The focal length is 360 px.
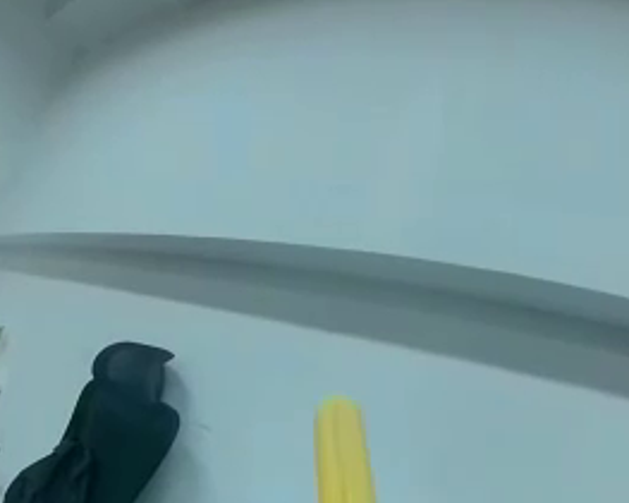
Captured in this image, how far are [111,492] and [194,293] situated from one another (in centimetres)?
65.2

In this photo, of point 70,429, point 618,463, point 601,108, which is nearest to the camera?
point 618,463

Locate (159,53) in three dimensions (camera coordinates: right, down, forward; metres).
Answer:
(-0.831, -1.112, 1.929)

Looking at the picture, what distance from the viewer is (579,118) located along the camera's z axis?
822 millimetres

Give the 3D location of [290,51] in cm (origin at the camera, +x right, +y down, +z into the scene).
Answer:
(-9.4, -76.6, 139.0)

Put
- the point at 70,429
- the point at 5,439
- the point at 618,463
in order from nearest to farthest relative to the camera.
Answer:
the point at 618,463
the point at 70,429
the point at 5,439

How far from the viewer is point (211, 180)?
3.761ft

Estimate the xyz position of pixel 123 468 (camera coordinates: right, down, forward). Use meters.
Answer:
(-0.504, 0.515, 0.747)

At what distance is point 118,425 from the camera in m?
0.869

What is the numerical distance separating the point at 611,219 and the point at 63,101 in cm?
303.5

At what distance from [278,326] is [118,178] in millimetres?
941

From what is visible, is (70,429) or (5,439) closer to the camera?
(70,429)

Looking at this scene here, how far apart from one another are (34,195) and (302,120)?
1.564m

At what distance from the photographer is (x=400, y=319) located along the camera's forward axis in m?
0.879

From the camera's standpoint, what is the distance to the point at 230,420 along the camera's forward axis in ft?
2.932

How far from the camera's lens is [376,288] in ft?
3.097

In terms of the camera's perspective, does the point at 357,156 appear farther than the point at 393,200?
Yes

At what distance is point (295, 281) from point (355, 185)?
0.315 metres

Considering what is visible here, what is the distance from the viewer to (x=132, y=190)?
1311 mm

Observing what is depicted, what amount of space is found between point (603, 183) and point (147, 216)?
1.286 meters

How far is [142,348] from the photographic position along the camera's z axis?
102.5cm

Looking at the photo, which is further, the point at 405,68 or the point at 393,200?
the point at 405,68

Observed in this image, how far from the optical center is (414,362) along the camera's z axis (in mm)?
808
